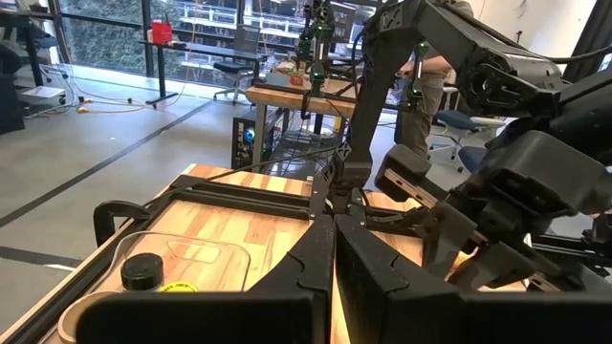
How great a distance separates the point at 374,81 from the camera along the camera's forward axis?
0.518 meters

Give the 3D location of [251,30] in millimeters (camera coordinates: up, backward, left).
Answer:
(1856, -3935, 728)

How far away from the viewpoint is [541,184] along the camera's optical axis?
18.8cm

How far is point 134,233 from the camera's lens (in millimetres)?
556

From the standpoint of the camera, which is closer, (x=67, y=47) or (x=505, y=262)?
(x=505, y=262)

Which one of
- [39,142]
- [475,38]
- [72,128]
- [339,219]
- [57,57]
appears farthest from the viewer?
[57,57]

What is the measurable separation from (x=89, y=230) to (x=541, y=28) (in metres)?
4.523

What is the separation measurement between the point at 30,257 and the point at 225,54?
306.1 cm

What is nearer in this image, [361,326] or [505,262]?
[361,326]

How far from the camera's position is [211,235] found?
23.35 inches

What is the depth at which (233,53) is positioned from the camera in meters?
3.911

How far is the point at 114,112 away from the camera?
12.221 ft

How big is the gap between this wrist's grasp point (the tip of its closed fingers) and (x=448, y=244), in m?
0.152

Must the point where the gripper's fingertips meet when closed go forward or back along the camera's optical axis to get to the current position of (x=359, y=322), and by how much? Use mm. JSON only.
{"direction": "back", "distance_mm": 35}

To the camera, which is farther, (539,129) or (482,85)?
(482,85)

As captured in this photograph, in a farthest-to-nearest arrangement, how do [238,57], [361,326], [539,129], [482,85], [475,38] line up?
[238,57], [475,38], [482,85], [539,129], [361,326]

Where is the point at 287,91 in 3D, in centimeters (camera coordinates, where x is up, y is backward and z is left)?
(52.0, -191.5, 12.8)

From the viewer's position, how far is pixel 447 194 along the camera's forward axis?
0.819 feet

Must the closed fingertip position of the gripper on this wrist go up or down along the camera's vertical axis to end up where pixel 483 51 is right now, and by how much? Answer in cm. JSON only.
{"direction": "up", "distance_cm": 13.6}

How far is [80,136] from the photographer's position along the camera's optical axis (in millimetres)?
2999

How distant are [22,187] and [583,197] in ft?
9.432

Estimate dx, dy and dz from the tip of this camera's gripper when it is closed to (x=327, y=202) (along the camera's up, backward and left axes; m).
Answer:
(-0.041, -0.580, -0.033)

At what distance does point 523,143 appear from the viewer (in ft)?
0.660

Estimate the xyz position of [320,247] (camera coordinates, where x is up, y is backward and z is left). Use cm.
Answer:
(-1.8, -7.9, -0.3)

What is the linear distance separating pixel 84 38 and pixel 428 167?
18.493ft

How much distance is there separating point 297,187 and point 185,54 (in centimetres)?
438.4

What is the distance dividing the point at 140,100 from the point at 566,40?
499.8 cm
